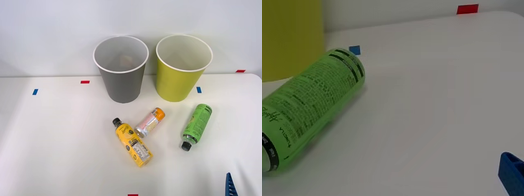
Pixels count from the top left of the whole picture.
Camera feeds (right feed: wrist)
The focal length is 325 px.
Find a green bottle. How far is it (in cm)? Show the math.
Position in the image: (299, 110)
Endpoints: (262, 99), (307, 144)
Span in pixels = √((307 - 262)² + (144 - 99)²) = 64 px
Actual span ≈ 6.3 cm
Depth = focal length × actual span / span in pixels = 325 × 6.3 / 64 = 32.0 cm
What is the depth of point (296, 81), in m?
0.339
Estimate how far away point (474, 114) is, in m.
0.371
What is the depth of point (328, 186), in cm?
29.3
